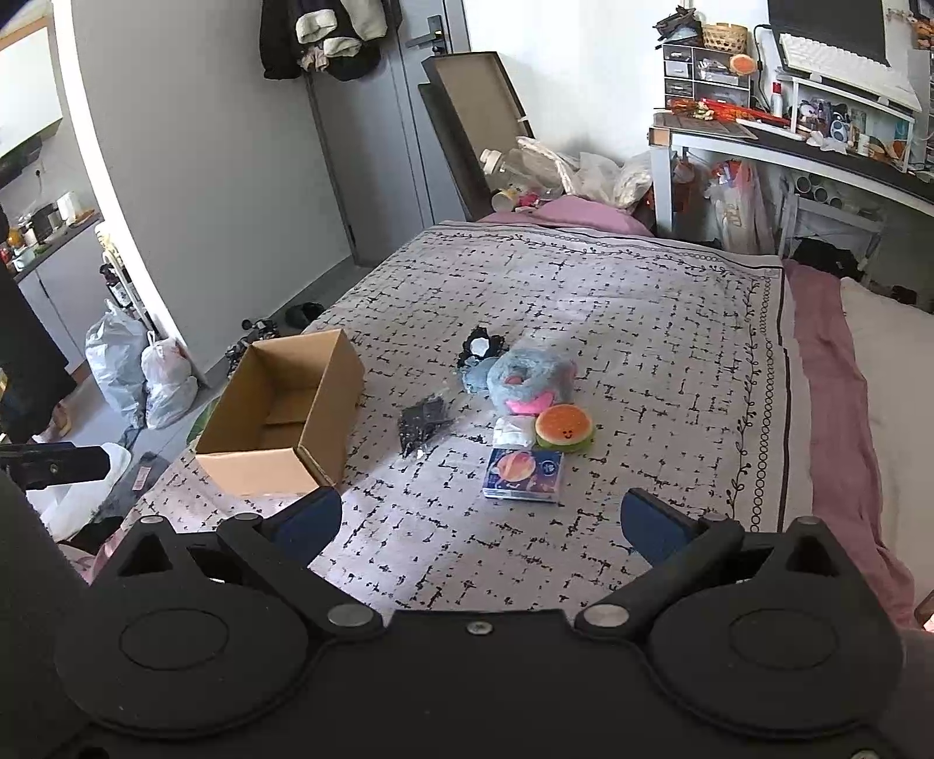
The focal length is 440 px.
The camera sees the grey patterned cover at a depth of 551 mm.
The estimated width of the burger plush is 59 mm.
